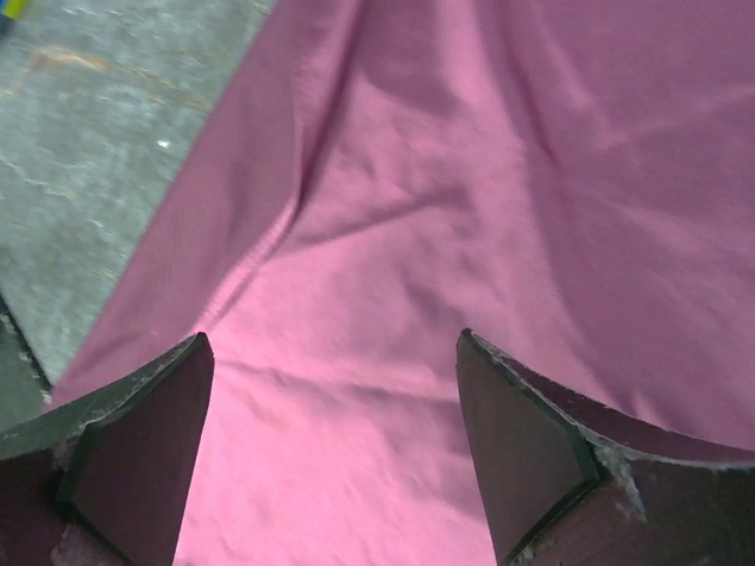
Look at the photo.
Moving straight along its axis, the tool tip reaches the level of the cloth at pixel (x=542, y=173) after 6.2 centimeters.
In the left-right direction, the cloth at pixel (x=542, y=173) is displaced from the claw by 7.3 centimeters to the right.
